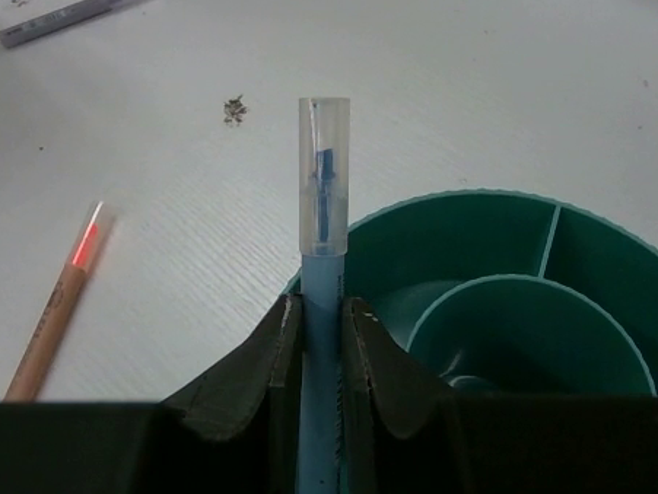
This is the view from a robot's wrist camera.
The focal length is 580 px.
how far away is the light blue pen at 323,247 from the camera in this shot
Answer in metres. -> About 0.140 metres
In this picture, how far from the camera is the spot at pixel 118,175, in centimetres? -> About 32.1 centimetres
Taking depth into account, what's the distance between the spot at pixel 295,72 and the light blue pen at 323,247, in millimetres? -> About 240 millimetres
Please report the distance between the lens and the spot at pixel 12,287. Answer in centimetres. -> About 29.1 centimetres
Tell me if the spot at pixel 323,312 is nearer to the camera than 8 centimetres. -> No
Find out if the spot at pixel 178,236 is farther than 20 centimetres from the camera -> Yes
